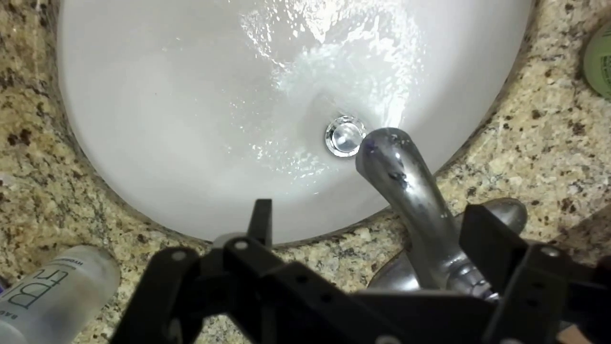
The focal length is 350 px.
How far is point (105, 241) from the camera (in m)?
0.309
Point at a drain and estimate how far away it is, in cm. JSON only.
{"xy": [338, 135], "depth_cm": 36.2}
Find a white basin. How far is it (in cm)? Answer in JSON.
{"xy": [208, 84], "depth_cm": 35.0}
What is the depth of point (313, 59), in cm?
34.3
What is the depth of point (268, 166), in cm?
37.0
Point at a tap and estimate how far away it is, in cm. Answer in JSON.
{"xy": [391, 165], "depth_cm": 22.7}
